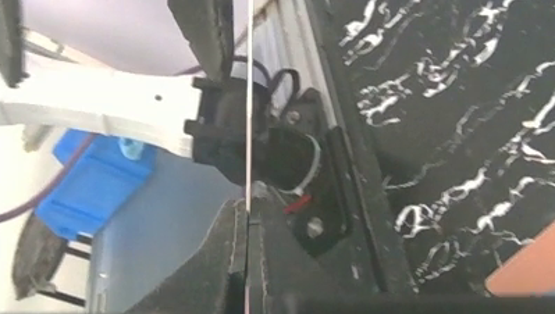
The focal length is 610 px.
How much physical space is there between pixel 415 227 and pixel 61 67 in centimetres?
33.5

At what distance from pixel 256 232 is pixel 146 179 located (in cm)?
89.1

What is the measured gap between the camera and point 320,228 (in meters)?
0.58

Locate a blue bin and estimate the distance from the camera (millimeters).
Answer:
(100,182), 974 millimeters

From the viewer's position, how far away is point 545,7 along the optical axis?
0.47 m

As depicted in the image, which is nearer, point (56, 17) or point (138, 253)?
point (56, 17)

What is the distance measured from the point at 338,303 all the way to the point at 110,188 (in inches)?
39.03

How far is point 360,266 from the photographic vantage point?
532mm

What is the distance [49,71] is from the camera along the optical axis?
52.6 centimetres

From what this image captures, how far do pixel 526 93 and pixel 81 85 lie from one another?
1.206 feet

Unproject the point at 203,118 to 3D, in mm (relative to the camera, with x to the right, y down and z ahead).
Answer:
(-65, -34, 530)

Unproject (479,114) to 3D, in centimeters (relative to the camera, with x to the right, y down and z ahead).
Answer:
(16.0, -3.4, 48.5)

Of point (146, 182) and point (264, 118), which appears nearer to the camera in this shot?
point (264, 118)

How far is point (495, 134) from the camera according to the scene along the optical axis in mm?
465

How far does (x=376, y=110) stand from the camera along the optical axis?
1.924 feet

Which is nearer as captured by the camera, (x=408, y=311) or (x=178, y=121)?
(x=408, y=311)

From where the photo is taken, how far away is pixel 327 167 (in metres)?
0.61

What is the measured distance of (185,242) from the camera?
0.80 metres
